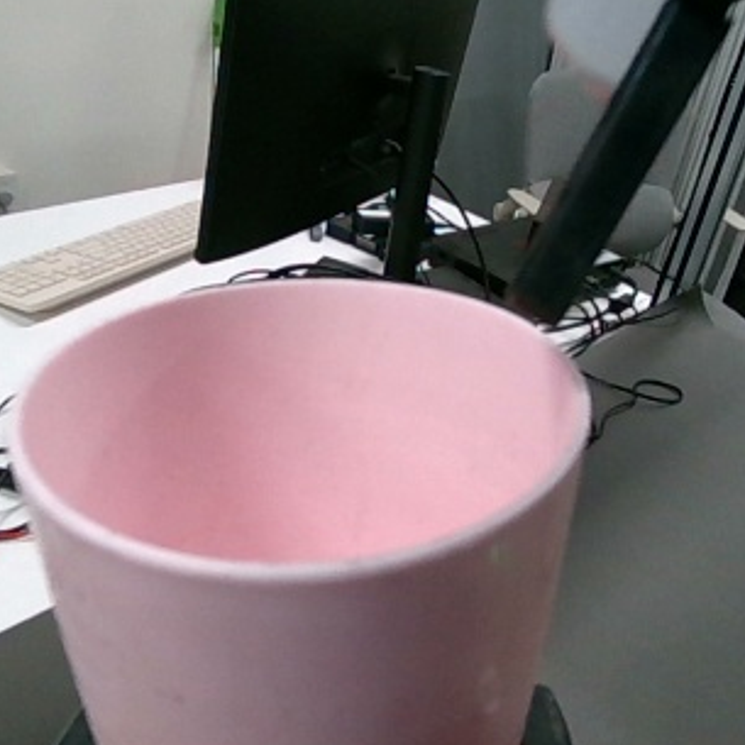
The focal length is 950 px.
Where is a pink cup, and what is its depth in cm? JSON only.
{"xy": [296, 489], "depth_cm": 15.7}
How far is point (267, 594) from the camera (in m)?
0.09
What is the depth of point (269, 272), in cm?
129.0
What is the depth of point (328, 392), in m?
0.15
